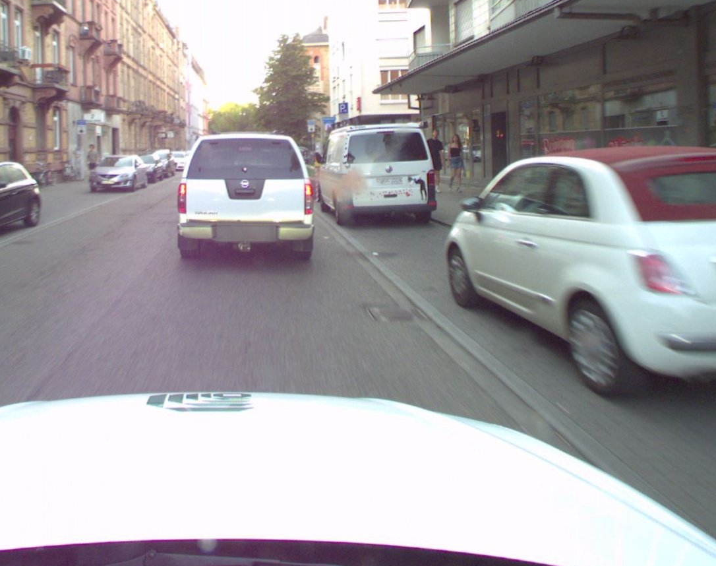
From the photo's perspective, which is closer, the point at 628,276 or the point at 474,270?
the point at 628,276

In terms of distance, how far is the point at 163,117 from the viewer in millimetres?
58091

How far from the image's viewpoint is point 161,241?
33.7 feet

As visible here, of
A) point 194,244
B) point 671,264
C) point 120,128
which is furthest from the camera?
point 120,128

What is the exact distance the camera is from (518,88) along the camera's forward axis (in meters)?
17.7

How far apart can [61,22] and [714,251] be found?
2829 centimetres

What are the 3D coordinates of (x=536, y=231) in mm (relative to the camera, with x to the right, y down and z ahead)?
(1226, -406, 5213)

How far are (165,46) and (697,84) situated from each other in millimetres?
64549

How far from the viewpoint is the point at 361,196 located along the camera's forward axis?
12650 mm

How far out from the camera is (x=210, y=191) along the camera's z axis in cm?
773

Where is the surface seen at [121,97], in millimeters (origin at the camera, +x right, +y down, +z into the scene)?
(-15572, -11794, 39093)

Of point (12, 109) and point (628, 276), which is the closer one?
point (628, 276)

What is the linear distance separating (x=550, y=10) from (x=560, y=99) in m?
7.23

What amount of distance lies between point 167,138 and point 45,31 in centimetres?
4320

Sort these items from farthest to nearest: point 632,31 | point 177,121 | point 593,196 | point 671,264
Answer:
point 177,121, point 632,31, point 593,196, point 671,264

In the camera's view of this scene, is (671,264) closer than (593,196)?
Yes

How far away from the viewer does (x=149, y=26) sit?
181 feet

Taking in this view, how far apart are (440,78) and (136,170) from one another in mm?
11732

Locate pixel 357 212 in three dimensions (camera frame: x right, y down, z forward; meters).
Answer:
(-0.11, -1.33, 12.70)

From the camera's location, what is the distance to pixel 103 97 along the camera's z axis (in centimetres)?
3673

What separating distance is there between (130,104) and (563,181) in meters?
46.9

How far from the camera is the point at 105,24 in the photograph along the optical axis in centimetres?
3754

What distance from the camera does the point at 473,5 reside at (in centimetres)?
1918
